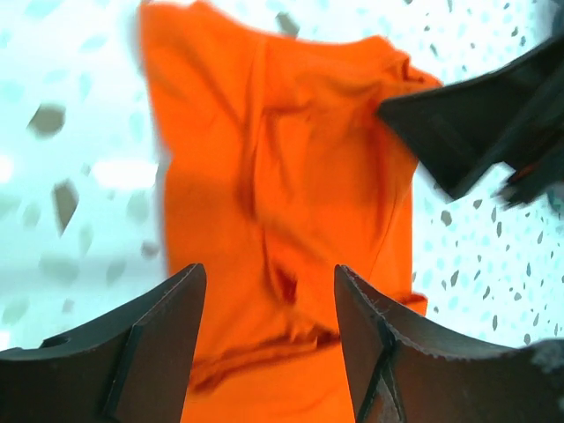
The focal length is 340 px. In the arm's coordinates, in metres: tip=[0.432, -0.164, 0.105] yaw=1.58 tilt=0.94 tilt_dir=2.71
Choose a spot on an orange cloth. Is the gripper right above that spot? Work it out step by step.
Orange cloth: pixel (288, 182)
Going straight down, the gripper lands at: (206, 248)
Error right in the image ≈ 0.046 m
Error up in the image ≈ 0.043 m
Image right, in the arm's axes = (cos(yaw), sin(yaw)) = (cos(1.58), sin(1.58)) = (-0.009, 1.000)
Image up, in the arm's axes = (-sin(yaw), cos(yaw)) = (-1.000, -0.009)
Move = error right × image right + error up × image up = 0.046 × (-0.009, 1.000) + 0.043 × (-1.000, -0.009) = (-0.043, 0.046) m
Goal = tip + move = (0.432, -0.164) + (-0.043, 0.046) = (0.389, -0.118) m
Distance to move = √((-0.043)² + 0.046²) = 0.063 m
Lined up (within 0.02 m)? 0.063 ≥ 0.02, so no
